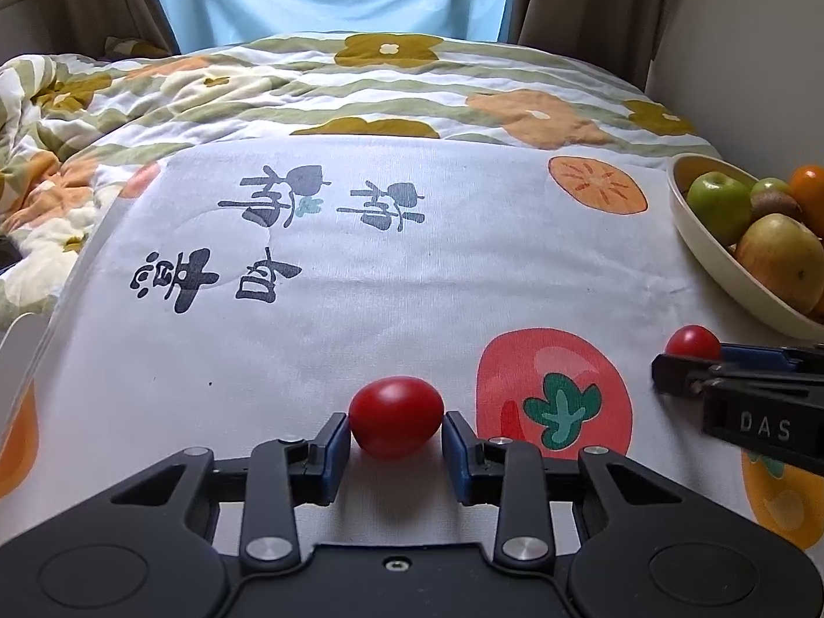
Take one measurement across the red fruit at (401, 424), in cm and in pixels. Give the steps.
Actual size ~ 2.8 cm
Edges: (379, 379), (415, 451)
Size in the image = sqrt((415 - 379)**2 + (451 - 379)**2) = 80 px
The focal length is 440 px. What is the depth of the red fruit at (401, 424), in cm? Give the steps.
Depth = focal length * actual size / size in the image = 440 * 2.8 / 80 = 15.4 cm
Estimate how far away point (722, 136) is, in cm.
86.9
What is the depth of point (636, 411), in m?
0.177
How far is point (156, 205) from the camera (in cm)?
25.2
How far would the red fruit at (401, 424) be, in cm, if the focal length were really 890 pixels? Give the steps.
Depth = focal length * actual size / size in the image = 890 * 2.8 / 80 = 31.1 cm
